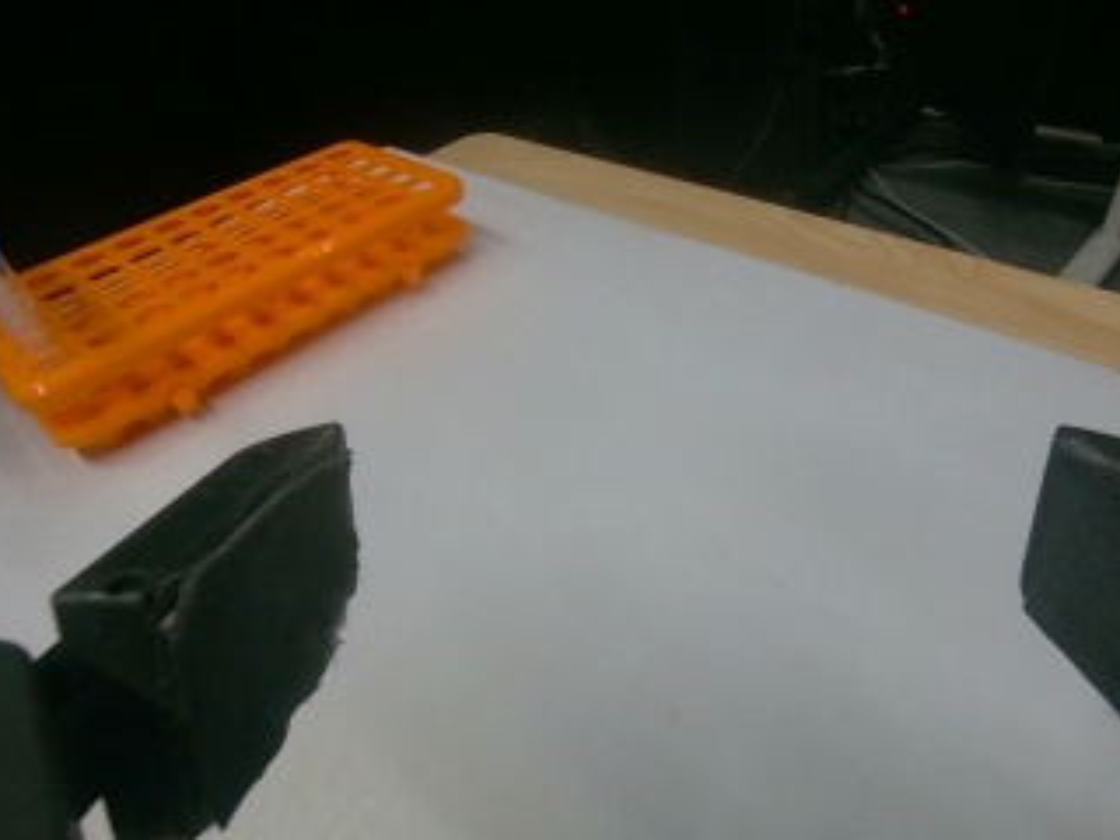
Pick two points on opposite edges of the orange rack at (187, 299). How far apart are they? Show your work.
Real size ≈ 23.6 cm
Edges: (1, 388), (461, 191)
Apparent size = sqrt((461 - 1)^2 + (388 - 191)^2) = 500 px
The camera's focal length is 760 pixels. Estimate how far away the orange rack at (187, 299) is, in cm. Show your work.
Distance from the camera = focal length * real size / apparent size = 760 * 23.6 / 500 = 35.9 cm
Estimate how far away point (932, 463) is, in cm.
30.0
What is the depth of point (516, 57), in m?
1.53
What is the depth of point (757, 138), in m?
1.52
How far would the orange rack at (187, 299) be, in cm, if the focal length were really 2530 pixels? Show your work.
Distance from the camera = focal length * real size / apparent size = 2530 * 23.6 / 500 = 119.4 cm
